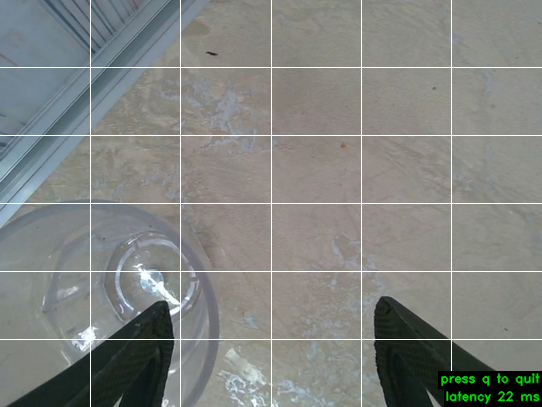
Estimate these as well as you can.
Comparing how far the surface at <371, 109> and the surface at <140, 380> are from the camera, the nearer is the surface at <140, 380>.
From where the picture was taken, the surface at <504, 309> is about 21 cm away.
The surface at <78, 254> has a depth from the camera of 19 cm.
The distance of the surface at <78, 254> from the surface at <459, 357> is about 20 cm.
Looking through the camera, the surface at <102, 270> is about 19 cm away.
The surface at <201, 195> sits 20 cm from the camera.
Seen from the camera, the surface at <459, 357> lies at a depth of 6 cm.
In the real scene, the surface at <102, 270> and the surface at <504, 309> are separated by 25 cm, point to point.
